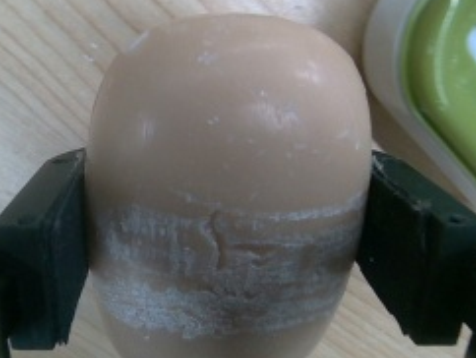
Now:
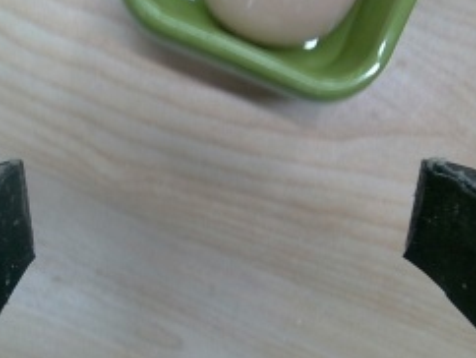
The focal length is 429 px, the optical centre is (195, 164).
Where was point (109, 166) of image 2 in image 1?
hidden
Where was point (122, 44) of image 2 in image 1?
hidden
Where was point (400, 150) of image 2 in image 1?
out of view
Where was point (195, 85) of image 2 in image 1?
hidden
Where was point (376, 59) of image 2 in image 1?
out of view
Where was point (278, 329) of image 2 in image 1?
out of view
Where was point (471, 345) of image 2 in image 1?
out of view
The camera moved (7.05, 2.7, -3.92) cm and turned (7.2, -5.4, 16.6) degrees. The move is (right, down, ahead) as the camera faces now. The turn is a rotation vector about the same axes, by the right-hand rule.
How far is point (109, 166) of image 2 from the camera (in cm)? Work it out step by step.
In image 1: hidden, so can't triangulate
Depth ≈ 17.7 cm
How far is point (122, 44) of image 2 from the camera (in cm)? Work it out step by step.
In image 1: hidden, so can't triangulate
Depth ≈ 16.5 cm
